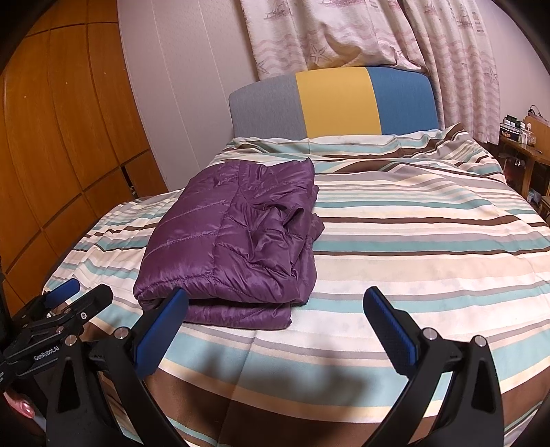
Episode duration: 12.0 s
Which is closest to the camera between the striped bed cover at (412, 240) and the point at (238, 94)?
Answer: The striped bed cover at (412, 240)
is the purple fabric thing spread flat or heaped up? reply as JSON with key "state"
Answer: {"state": "heaped up"}
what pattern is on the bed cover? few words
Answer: multicoloured stripes
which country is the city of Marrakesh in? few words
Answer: Morocco
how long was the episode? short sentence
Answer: The episode lasted 12.0 s.
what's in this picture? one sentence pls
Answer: A bedroom with a bunched purple fabric item lying on a bed, and black gripper parts in the foreground.
